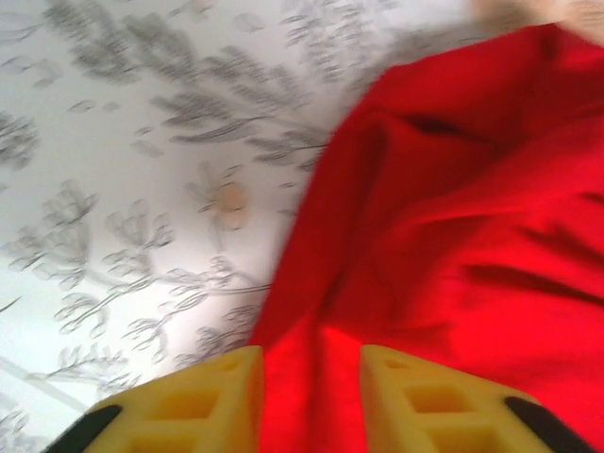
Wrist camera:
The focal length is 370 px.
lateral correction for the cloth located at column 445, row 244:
Right
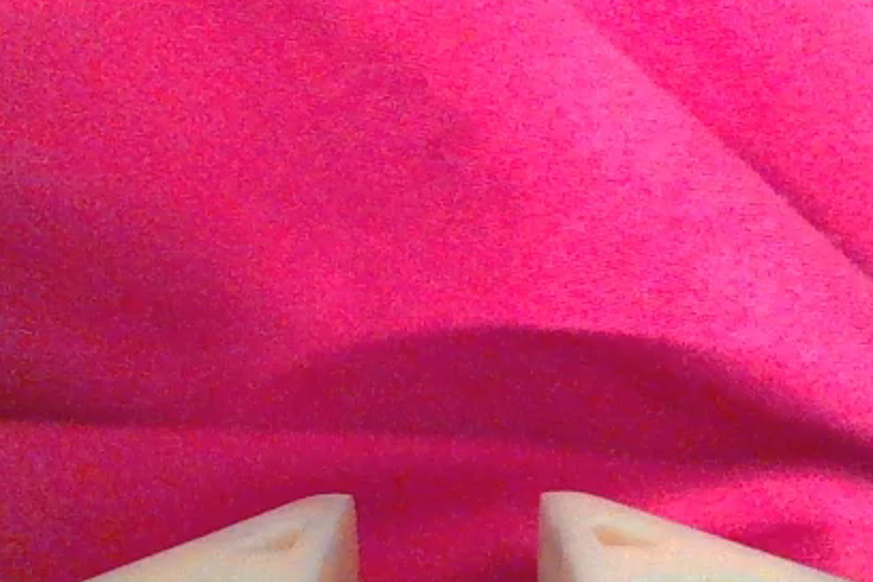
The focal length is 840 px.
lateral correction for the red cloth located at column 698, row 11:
Right
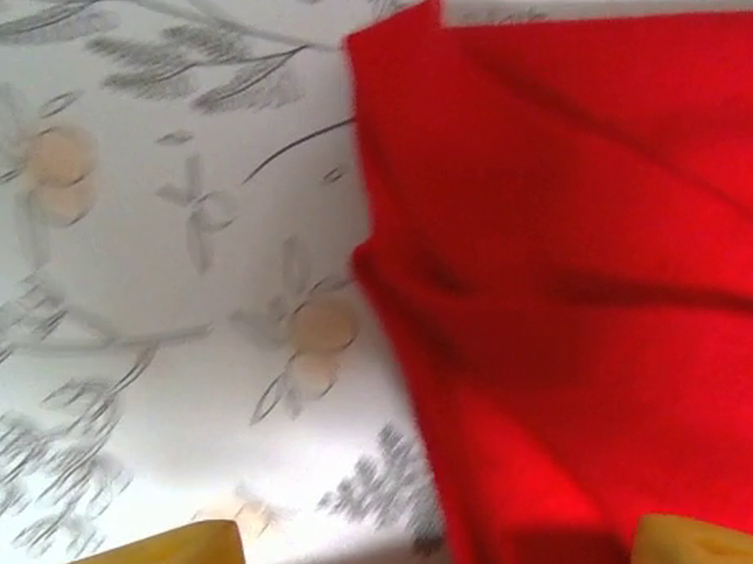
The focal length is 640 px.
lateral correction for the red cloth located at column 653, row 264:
Right
